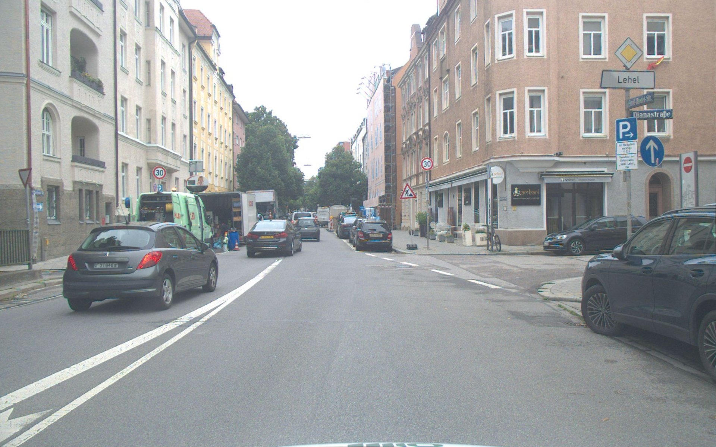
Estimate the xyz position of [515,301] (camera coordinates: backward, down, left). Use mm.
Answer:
(-11317, 1470, -2859)

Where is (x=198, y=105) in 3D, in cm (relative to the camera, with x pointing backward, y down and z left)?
(-5524, -998, 1516)

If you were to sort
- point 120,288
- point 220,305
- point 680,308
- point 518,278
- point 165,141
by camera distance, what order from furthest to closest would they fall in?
1. point 165,141
2. point 518,278
3. point 220,305
4. point 120,288
5. point 680,308

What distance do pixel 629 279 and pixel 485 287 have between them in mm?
6399

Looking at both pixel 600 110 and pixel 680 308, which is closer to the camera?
pixel 680 308

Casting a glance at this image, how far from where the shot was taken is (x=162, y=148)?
3942cm

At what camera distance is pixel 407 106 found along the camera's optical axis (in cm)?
5701

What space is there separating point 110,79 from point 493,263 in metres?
22.9

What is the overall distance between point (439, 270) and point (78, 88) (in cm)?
1905

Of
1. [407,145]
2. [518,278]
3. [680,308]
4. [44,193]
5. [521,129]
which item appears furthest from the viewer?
[407,145]

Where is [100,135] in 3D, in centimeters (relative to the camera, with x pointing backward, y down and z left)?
(-3021, -402, 1319)

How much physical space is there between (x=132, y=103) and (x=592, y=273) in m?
32.5

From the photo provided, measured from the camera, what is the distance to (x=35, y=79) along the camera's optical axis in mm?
23266

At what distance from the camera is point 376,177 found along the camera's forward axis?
237 feet

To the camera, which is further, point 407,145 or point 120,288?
point 407,145

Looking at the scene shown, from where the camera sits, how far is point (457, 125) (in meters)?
37.2

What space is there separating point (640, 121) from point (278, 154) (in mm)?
51713

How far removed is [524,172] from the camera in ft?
90.5

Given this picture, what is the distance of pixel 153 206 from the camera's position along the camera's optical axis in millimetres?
23381

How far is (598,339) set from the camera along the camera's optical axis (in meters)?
7.87

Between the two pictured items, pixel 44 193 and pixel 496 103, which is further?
pixel 496 103

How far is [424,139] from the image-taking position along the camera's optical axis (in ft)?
157

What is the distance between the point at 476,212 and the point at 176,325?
26.2 metres
